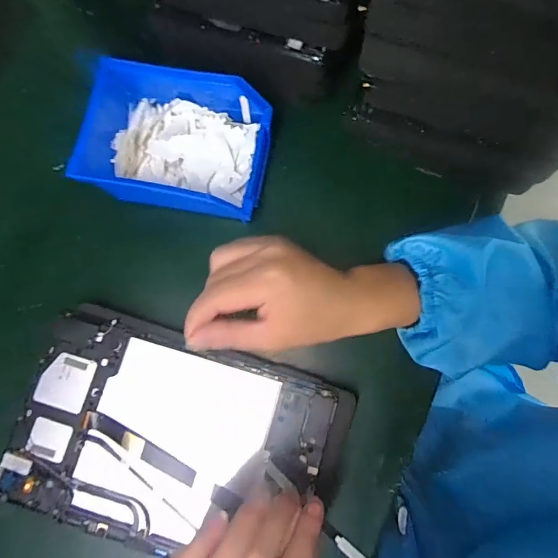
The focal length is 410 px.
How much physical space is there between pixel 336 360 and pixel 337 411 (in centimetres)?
4.3

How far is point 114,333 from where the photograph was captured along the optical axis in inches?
13.65

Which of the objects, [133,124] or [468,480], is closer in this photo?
[468,480]

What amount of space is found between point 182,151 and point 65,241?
377 millimetres

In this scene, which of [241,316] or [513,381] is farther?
[513,381]

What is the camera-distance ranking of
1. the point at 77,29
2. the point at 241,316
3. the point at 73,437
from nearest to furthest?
1. the point at 241,316
2. the point at 77,29
3. the point at 73,437

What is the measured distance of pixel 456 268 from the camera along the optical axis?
288 mm

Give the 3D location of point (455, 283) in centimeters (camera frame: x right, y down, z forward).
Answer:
(12.6, 0.3, 28.6)

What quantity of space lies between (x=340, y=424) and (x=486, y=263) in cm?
16.6

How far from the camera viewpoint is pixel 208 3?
299mm

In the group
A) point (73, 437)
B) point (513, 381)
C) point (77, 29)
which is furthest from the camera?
point (513, 381)

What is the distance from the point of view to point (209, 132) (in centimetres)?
36.2

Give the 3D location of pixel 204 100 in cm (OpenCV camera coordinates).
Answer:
(-6.5, -15.7, 35.4)

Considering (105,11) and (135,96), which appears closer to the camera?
(105,11)

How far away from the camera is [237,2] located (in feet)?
0.984

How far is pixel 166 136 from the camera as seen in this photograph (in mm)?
360

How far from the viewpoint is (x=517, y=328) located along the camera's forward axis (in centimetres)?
28.5

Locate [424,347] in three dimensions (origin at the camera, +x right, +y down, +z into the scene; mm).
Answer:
(114, 53, 315)

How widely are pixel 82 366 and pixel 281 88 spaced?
0.286 meters

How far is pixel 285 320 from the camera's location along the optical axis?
27.8 centimetres

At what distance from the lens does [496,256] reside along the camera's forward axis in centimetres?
27.7

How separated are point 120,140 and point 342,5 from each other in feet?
0.694
